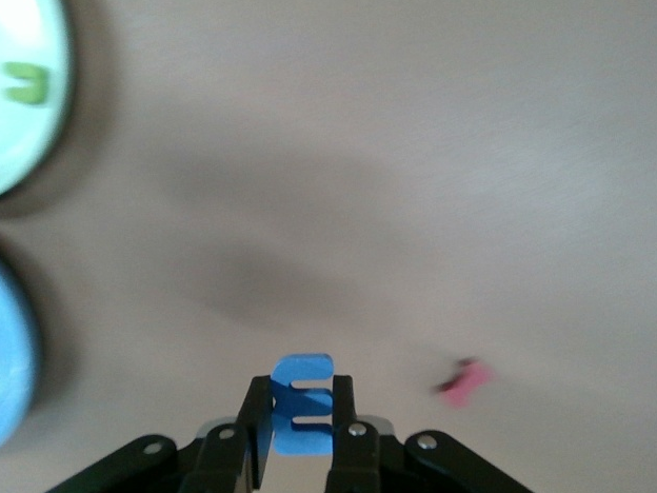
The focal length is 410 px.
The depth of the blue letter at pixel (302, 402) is 144 millimetres.
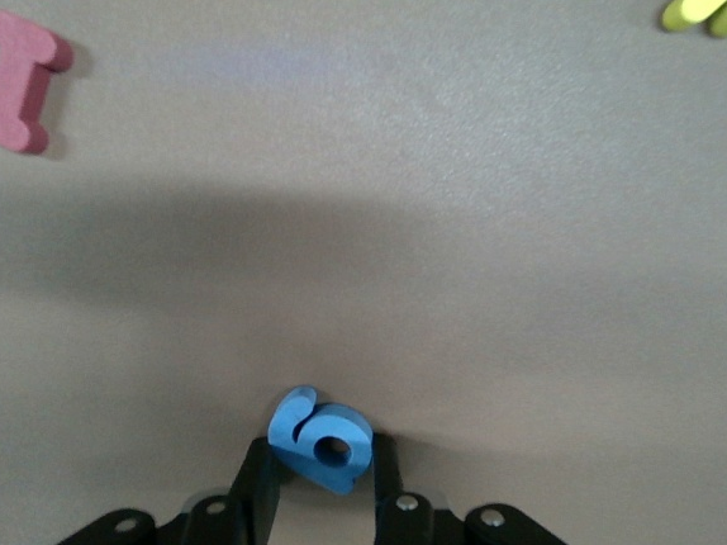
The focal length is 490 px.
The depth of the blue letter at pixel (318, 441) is 149 millimetres.
